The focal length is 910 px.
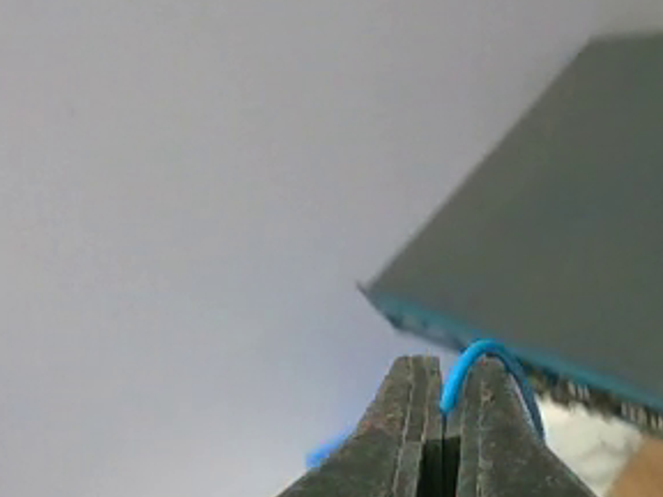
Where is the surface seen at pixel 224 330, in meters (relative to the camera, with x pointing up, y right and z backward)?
(-0.078, -0.099, -0.894)

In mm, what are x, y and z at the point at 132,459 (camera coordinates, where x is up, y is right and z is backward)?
(-220, -203, -986)

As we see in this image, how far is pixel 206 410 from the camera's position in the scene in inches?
37.38

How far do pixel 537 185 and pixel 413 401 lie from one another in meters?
0.515

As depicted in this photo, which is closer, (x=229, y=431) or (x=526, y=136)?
(x=526, y=136)

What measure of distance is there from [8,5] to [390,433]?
702mm

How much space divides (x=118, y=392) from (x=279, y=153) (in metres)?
0.313

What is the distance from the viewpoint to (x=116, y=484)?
1005mm

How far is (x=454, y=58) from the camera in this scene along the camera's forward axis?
2.421ft

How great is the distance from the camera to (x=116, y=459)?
0.986 m

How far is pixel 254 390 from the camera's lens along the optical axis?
933 millimetres

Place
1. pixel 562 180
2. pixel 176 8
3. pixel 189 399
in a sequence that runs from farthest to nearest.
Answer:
pixel 189 399, pixel 176 8, pixel 562 180

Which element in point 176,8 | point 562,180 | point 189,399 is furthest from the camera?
point 189,399

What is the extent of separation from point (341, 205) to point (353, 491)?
73.0 centimetres

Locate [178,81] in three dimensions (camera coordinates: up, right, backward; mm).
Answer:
(134, -120, -760)

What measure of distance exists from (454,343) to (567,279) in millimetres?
106

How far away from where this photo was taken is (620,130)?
0.590m

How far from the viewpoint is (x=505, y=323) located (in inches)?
20.55

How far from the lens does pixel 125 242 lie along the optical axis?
2.767 ft

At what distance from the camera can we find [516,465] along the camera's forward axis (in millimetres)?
93

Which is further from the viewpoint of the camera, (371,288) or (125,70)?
(125,70)

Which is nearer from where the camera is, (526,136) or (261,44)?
(526,136)

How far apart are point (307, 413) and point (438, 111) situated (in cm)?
35.8
